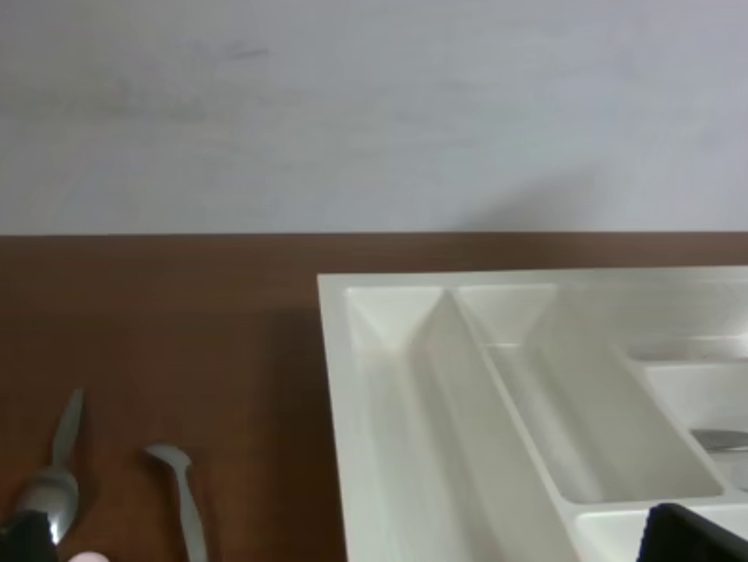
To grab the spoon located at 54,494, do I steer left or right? left
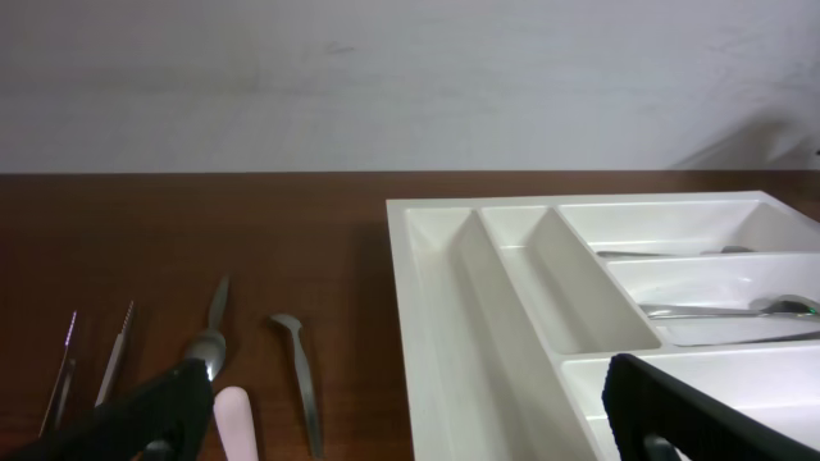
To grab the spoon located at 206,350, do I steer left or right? left
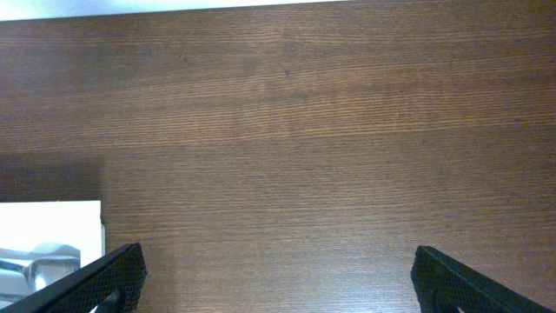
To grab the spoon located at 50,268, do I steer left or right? left
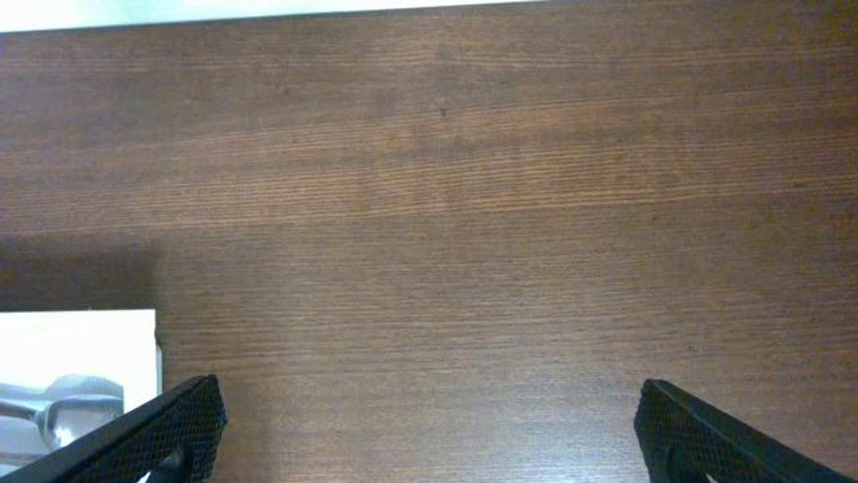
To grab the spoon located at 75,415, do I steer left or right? left
